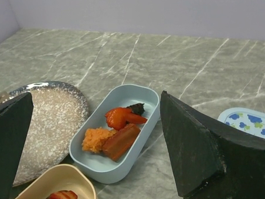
1. How much does the wrist need to advance for the fingertips to be even with the part-filled pale blue oval tub located at <110, 172>? Tell me briefly.
Roughly 17 mm.
2. how much do we shift the wrist sideways to center the fingers on the part-filled pale blue oval tub located at <110, 172>
Answer in a sentence.
I'd say 16 mm right.
